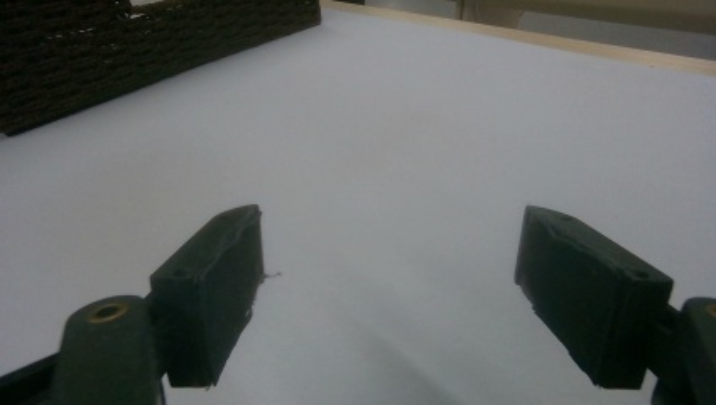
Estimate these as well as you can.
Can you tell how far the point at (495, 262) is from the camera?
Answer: 7.2 inches
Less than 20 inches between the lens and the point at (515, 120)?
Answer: yes
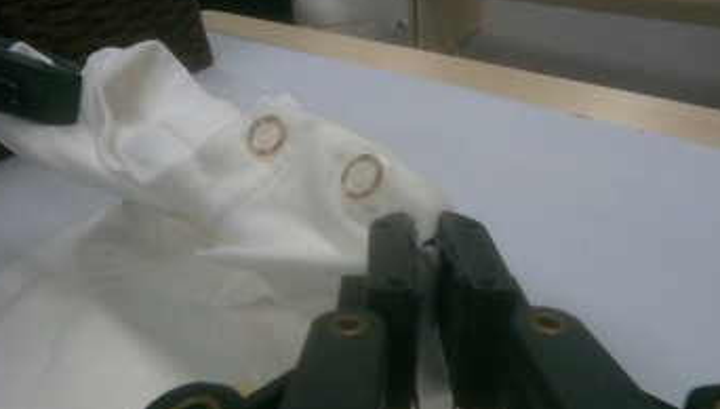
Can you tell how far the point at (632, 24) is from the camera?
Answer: 84.7 inches
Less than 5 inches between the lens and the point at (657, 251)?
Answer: no
